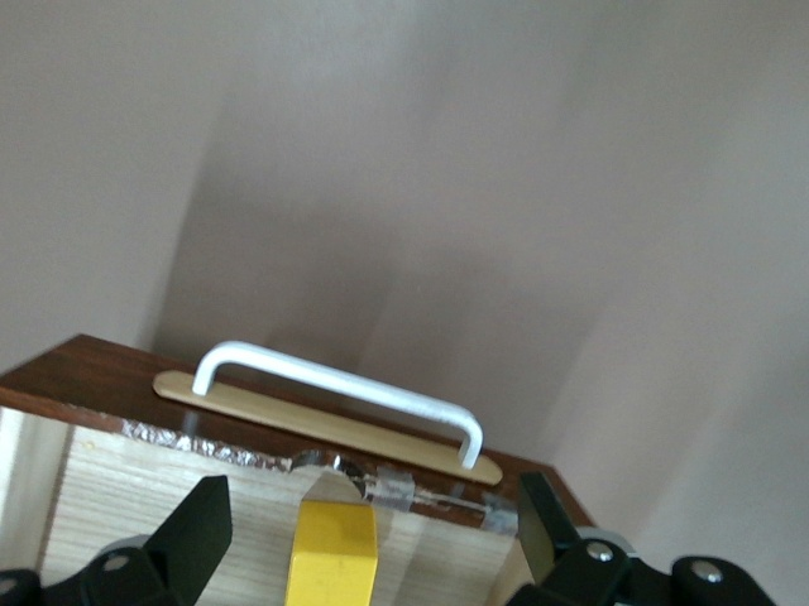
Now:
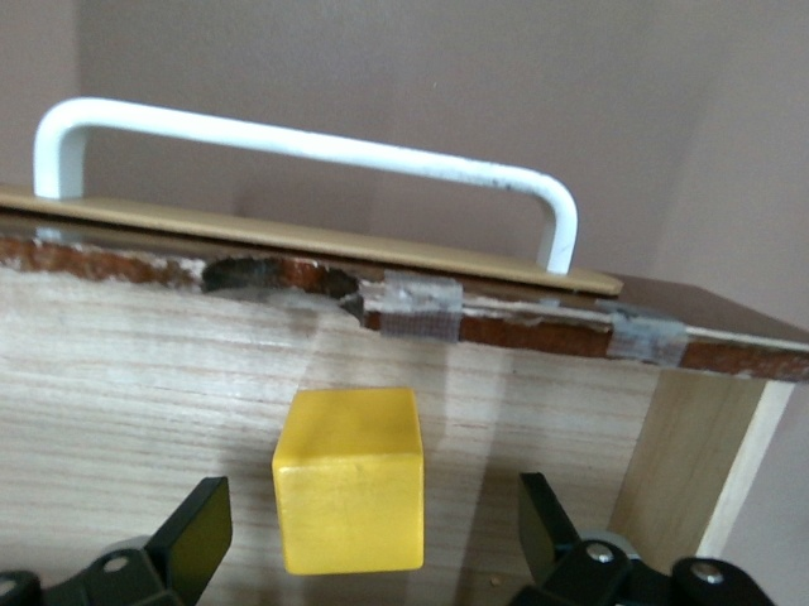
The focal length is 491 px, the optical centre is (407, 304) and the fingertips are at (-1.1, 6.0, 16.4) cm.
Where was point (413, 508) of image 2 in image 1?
[366, 589]
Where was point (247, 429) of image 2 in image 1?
[264, 519]
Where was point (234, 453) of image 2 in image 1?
[252, 533]
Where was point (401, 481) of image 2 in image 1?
[362, 573]
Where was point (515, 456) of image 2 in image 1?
[430, 556]
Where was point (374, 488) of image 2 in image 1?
[347, 575]
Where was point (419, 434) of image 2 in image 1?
[375, 540]
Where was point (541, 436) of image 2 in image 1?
[448, 545]
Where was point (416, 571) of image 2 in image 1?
out of view
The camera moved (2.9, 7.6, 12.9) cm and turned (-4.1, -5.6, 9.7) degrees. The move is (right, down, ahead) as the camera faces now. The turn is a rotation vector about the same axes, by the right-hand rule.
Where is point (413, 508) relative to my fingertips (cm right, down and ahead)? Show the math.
Match in image 1: (366, 589)
Lens distortion: small
With the camera's turn undone = (366, 589) rotated by (4.1, 5.6, -9.7) degrees = (458, 543)
Shift in x = 458 − 413 = 45 px
Pixels from centre = 458 − 407 = 51 px
Depth = (focal length × move right − pixels from centre × move ahead) ÷ shift = (491 × 2.9 − 51 × 12.9) ÷ 45 = (1423.9 − 657.9) ÷ 45 = 766 ÷ 45 = 17.0 cm
Right of the camera = (x − centre x) × depth ÷ focal length = (413 − 407) × 17.0 ÷ 491 = 0.2 cm
Down from the camera = (y − centre y) × depth ÷ focal length = (508 − 304) × 17.0 ÷ 491 = 7.1 cm
From the fingertips = (right, down, depth) − fingertips = (0.2, 7.1, 17.0) − (-1.1, 6.0, 16.4) = (1.3, 1.1, 0.6) cm
Between the fingers? maybe
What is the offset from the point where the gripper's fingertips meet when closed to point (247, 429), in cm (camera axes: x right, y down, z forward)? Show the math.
Match in image 1: (264, 519)
Lens distortion: small
With the camera's turn undone = (264, 519) rotated by (4.1, 5.6, -9.7) degrees = (351, 491)
Shift in x = 351 − 247 = 104 px
Pixels from centre = 351 − 407 = -56 px
Depth = (focal length × move right − pixels from centre × move ahead) ÷ shift = (491 × 2.9 − (-56) × 12.9) ÷ 104 = (1423.9 − (-722.4)) ÷ 104 = 2146.3 ÷ 104 = 20.6 cm
Right of the camera = (x − centre x) × depth ÷ focal length = (247 − 407) × 20.6 ÷ 491 = -6.7 cm
Down from the camera = (y − centre y) × depth ÷ focal length = (429 − 304) × 20.6 ÷ 491 = 5.2 cm
From the fingertips = (right, down, depth) − fingertips = (-6.7, 5.2, 20.6) − (-1.1, 6.0, 16.4) = (-5.6, -0.8, 4.2) cm
Between the fingers? no
